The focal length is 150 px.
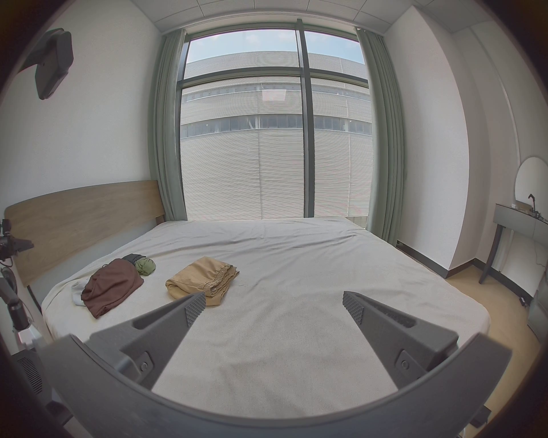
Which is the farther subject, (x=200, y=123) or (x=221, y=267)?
(x=200, y=123)

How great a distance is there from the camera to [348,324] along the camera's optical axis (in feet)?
1.091

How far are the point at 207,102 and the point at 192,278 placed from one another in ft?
5.886

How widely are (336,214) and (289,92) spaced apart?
145.5 cm

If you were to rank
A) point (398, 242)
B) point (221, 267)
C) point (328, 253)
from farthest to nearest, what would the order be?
point (398, 242) → point (328, 253) → point (221, 267)

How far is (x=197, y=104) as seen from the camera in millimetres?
1308

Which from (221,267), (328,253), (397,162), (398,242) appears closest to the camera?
(221,267)

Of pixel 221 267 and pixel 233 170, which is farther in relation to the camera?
pixel 233 170

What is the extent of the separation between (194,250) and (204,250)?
0.059 meters

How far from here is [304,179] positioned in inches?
59.96

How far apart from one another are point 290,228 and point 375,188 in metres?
1.030

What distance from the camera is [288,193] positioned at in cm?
156.7

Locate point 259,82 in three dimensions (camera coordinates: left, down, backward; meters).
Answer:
(0.163, -1.525, -1.281)

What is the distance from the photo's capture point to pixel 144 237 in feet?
3.240

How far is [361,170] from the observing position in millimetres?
1422

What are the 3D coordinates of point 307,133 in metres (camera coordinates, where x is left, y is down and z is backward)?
(-0.334, -0.850, -1.331)

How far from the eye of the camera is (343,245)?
828 mm

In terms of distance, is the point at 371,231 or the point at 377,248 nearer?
the point at 377,248

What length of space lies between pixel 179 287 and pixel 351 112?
2049mm

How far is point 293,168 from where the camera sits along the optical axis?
4.958 ft

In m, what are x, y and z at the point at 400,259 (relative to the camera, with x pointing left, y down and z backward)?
(-0.661, 0.209, -0.614)

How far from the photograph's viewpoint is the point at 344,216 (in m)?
1.531

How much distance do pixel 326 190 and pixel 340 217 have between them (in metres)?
0.315
